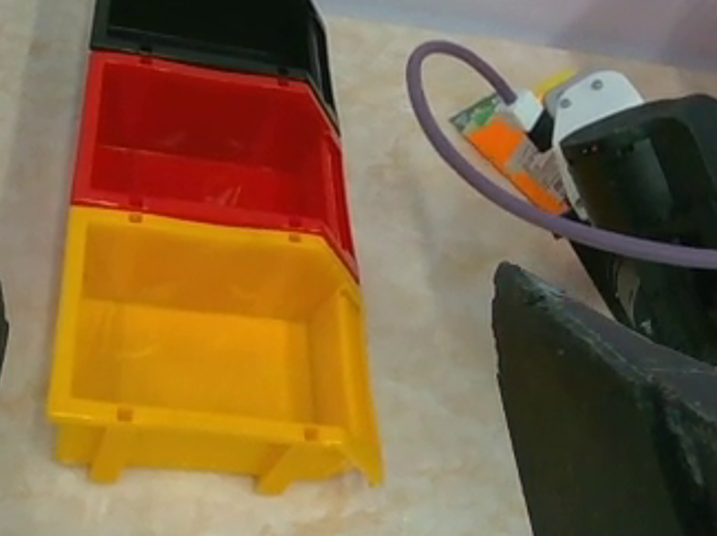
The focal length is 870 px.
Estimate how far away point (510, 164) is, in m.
0.652
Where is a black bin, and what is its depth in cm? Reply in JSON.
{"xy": [239, 14], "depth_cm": 65.4}
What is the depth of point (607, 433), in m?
0.099
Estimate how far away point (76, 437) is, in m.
0.412
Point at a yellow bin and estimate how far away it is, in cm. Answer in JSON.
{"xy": [210, 342], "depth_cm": 50.8}
